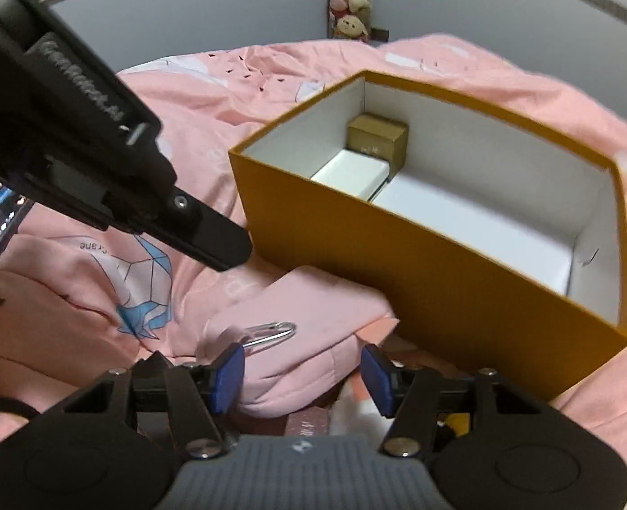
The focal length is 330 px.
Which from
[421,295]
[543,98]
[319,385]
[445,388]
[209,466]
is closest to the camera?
[209,466]

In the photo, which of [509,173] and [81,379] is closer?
[81,379]

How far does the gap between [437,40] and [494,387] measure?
3.674ft

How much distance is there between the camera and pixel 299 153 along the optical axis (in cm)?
31.0

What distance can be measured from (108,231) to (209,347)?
0.129m

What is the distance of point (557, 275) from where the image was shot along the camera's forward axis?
27.1 centimetres

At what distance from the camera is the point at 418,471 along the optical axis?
48 mm

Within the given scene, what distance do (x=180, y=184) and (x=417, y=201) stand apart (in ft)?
0.779

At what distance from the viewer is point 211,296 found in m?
0.260

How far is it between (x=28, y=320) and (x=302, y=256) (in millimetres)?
207

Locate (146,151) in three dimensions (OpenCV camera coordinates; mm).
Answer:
(-47, -30, 85)

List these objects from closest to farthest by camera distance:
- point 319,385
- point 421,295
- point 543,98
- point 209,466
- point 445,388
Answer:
point 209,466 → point 445,388 → point 319,385 → point 421,295 → point 543,98

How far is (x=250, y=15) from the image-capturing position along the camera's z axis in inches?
52.27

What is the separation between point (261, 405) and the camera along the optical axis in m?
0.153

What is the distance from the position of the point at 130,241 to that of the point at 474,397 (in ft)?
0.832

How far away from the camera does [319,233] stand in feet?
0.755

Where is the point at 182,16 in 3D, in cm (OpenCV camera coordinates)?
(-53.7, -100.7, 107.8)

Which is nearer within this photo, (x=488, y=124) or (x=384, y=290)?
(x=384, y=290)

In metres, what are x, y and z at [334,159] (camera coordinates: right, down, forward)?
(0.024, -0.105, 0.363)

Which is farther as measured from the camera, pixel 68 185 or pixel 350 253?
pixel 350 253

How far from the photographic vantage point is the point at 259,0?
1312mm

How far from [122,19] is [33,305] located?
1.287 meters

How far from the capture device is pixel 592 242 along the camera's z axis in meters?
0.237
